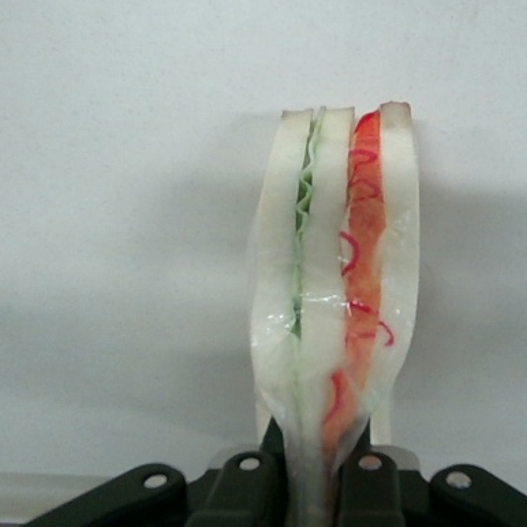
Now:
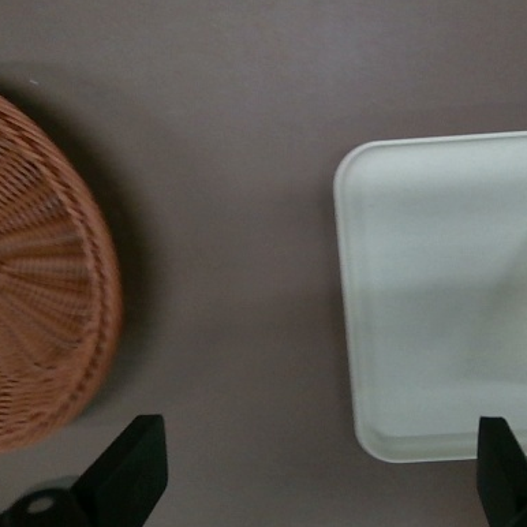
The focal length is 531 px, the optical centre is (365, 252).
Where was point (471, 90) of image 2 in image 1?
out of view
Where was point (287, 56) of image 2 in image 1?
out of view
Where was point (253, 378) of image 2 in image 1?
out of view
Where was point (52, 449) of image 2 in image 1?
out of view
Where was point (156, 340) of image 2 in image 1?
out of view
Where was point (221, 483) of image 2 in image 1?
out of view
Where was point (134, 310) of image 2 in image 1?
out of view
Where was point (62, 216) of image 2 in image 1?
out of view
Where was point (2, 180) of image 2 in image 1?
out of view
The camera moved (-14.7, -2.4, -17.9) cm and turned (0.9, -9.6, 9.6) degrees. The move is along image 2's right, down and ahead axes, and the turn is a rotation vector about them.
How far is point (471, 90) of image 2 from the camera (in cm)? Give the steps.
Match in image 1: out of view, so can't triangulate
Estimated depth ~ 37.1 cm
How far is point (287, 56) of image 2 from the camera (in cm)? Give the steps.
Match in image 1: out of view, so can't triangulate
Estimated depth ~ 36.9 cm
